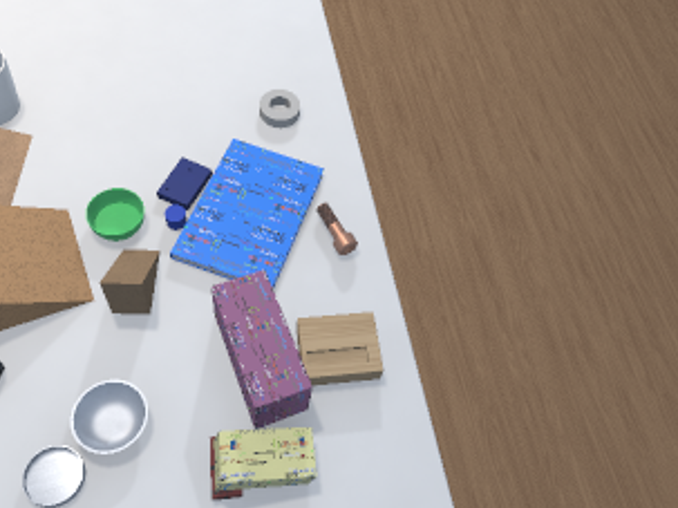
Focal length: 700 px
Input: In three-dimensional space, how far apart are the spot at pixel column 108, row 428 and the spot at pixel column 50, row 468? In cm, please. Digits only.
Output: 7.1
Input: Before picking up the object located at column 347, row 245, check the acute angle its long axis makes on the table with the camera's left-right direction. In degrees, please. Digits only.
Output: 61
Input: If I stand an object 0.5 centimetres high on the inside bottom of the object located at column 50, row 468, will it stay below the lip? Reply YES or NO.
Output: YES.
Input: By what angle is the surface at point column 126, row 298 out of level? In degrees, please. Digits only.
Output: 90
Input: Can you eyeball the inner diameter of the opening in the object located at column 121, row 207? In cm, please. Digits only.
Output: 7.2
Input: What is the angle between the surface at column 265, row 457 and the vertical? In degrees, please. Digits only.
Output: 78
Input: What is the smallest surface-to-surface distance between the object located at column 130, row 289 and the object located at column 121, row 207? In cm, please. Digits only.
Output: 1.2
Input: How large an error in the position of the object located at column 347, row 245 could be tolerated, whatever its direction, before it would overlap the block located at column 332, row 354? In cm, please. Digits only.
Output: 9.6
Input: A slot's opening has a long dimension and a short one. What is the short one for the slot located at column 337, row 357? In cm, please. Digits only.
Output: 2.1
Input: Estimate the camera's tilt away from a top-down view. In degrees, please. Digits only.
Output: 30
